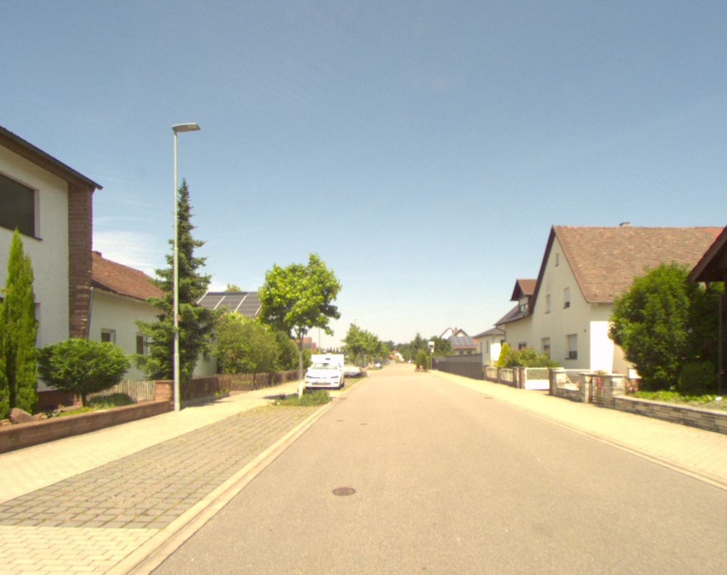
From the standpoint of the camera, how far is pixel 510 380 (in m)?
25.2

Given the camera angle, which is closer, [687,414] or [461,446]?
[461,446]

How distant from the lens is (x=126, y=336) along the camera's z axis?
17.1 meters

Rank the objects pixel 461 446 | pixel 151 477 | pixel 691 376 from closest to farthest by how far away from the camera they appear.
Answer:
pixel 151 477 → pixel 461 446 → pixel 691 376

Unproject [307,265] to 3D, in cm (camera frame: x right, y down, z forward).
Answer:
(-198, -70, 1804)

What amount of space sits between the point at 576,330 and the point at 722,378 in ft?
34.8

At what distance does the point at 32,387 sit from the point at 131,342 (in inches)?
300

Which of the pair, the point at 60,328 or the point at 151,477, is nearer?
the point at 151,477

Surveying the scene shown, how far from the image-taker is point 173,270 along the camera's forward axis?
14.7 m

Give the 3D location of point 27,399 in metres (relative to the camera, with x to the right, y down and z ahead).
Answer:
(-6.73, 2.27, 9.80)

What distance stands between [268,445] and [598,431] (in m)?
6.78

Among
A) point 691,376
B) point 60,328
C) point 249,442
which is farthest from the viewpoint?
point 691,376

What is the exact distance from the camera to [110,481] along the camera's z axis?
6.44m

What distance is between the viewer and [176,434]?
10443 millimetres

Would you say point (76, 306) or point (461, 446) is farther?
point (76, 306)

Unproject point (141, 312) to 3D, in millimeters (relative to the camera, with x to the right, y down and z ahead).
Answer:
(-8107, 992, 18236)

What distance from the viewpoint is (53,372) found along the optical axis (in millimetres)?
10810

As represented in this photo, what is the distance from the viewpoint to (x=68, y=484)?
6278mm

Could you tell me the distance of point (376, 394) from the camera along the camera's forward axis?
21.3 metres

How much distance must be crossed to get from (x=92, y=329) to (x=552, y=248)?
25034mm

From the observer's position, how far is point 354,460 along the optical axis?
7.73 meters

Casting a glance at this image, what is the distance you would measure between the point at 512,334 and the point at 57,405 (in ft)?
104

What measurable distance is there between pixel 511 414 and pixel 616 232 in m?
20.1
